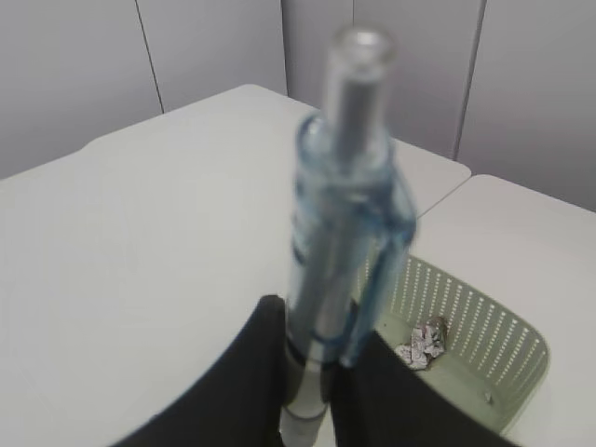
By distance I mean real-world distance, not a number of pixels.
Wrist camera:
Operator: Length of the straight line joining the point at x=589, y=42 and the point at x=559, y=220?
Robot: 29.4cm
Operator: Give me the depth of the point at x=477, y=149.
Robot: 93.4cm
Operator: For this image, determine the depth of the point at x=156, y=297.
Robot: 56.1cm
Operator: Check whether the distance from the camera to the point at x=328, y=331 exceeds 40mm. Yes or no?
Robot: yes
